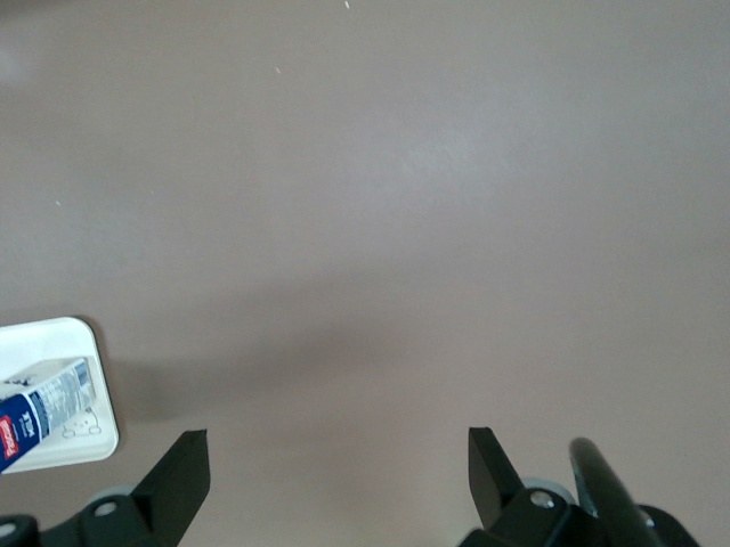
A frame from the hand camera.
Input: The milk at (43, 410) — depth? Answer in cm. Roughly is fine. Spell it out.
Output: fifty-four centimetres
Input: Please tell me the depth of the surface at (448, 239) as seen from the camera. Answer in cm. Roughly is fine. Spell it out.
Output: sixty centimetres
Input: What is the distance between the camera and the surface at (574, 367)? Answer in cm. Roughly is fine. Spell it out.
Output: sixty-two centimetres
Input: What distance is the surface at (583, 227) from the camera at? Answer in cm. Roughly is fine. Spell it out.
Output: sixty centimetres
